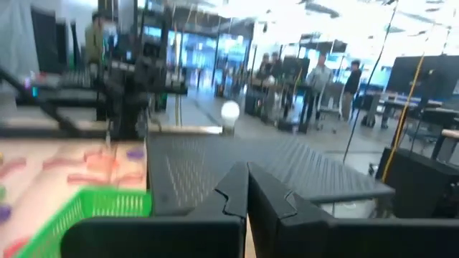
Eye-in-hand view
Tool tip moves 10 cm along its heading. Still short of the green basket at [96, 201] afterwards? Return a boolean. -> True
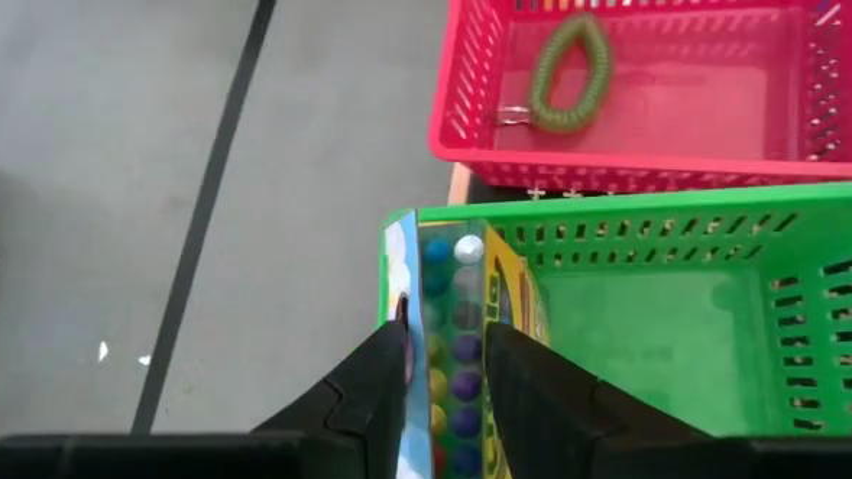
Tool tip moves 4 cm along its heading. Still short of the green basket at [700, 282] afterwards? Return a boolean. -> True
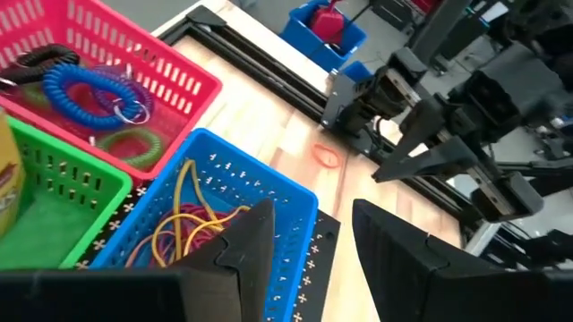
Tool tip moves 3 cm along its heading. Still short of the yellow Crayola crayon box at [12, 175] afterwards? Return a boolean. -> True
